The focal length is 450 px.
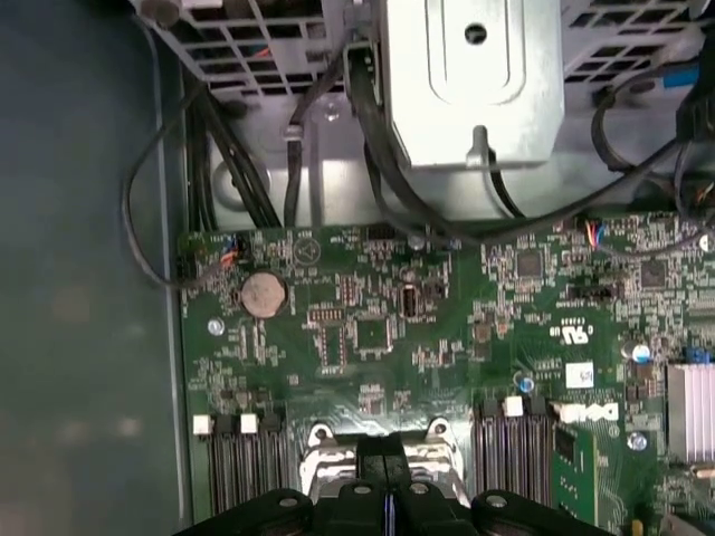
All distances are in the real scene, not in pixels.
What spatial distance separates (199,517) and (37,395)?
0.12 m

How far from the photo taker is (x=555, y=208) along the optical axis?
21.5cm

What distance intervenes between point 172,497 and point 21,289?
0.12 metres

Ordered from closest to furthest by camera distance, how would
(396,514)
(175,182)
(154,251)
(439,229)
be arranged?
1. (396,514)
2. (439,229)
3. (154,251)
4. (175,182)

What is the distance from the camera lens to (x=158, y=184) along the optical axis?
0.631 ft

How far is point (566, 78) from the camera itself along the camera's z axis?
0.659ft

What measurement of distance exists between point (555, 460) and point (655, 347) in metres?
0.07

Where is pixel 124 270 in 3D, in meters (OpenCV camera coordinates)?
(-0.085, -0.001, 0.163)

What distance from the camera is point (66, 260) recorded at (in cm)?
13.1

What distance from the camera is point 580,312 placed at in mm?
205

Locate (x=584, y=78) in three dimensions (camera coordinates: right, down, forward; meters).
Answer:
(0.106, -0.089, 0.202)

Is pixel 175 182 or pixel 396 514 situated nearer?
pixel 396 514

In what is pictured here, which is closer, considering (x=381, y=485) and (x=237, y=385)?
(x=381, y=485)

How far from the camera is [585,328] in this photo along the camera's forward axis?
0.674 ft

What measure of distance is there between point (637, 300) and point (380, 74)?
0.16m

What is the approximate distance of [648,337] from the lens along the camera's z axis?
20.5 cm

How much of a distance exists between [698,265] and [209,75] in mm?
235

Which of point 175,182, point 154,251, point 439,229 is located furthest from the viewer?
point 175,182

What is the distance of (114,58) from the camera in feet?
0.53

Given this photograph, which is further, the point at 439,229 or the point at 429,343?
the point at 429,343

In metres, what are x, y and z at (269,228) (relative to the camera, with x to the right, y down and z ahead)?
(-0.041, -0.021, 0.215)

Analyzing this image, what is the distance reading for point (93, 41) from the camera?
0.491ft

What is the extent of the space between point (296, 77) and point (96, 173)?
8.9 cm
